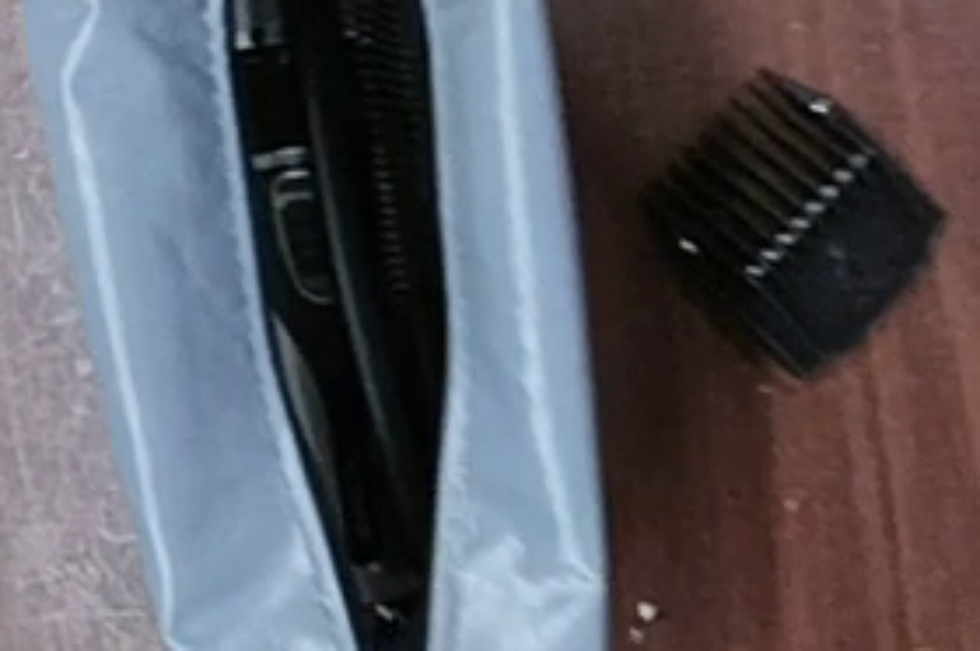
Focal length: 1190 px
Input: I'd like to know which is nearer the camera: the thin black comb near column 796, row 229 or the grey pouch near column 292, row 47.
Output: the grey pouch
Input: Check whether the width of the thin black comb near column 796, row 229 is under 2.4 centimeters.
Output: no
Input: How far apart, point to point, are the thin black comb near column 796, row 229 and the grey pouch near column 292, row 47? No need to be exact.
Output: about 0.12 meters
